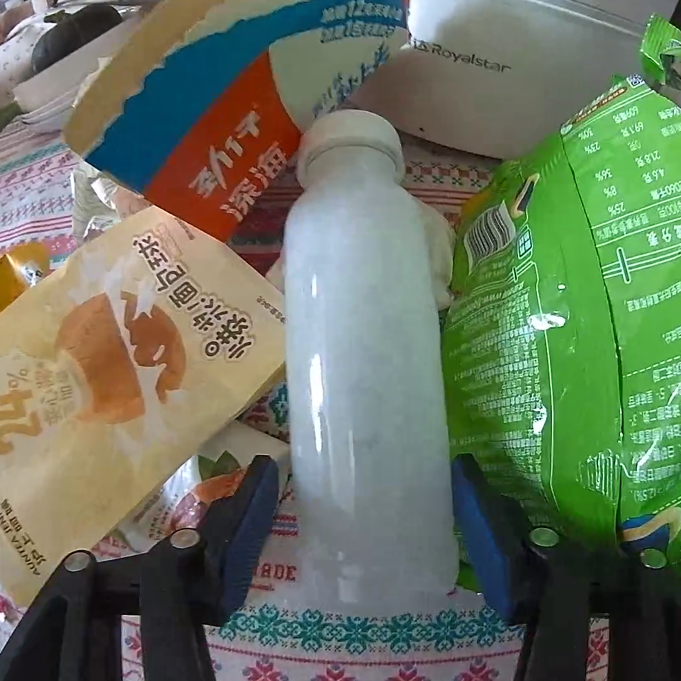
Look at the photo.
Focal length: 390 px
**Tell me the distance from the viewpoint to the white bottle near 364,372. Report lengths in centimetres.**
Looks like 9.6 centimetres.

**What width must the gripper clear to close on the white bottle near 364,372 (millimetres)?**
43 millimetres, roughly.

